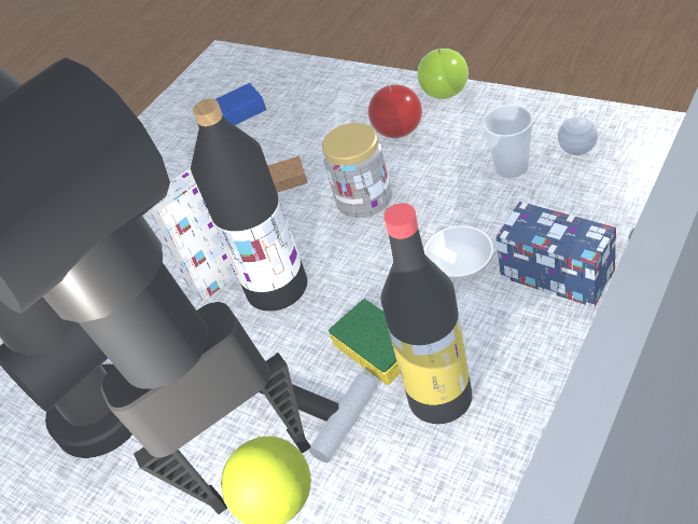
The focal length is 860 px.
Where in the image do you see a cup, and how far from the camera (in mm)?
[508, 147], 1186 mm

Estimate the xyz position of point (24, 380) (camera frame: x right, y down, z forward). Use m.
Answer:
(-0.353, 0.128, 0.934)

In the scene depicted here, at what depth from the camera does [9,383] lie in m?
1.163

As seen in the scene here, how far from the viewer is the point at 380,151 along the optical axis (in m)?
1.185

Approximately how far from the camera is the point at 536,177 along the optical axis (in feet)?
4.028

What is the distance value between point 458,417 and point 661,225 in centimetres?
66.9

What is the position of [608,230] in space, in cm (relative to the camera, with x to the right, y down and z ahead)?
(31.0, -3.8, 102.9)

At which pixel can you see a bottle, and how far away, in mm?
(246, 210), 1023 mm

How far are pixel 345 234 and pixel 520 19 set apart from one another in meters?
1.595

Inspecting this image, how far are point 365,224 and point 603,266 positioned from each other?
1.148 feet

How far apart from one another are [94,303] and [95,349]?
1.797 ft

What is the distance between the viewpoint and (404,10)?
2736 mm

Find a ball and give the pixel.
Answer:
(577, 135)

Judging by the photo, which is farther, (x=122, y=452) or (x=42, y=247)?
(x=122, y=452)

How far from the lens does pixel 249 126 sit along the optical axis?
1.450m

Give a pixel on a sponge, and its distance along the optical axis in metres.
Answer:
[366,341], 1.048 metres

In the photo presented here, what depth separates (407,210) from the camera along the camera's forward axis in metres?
0.798

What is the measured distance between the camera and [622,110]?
1288 millimetres

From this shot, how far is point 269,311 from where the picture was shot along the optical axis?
3.794 feet

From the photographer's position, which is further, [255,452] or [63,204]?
[255,452]

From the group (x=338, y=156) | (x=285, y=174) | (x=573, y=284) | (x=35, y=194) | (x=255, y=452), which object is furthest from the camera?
(x=285, y=174)
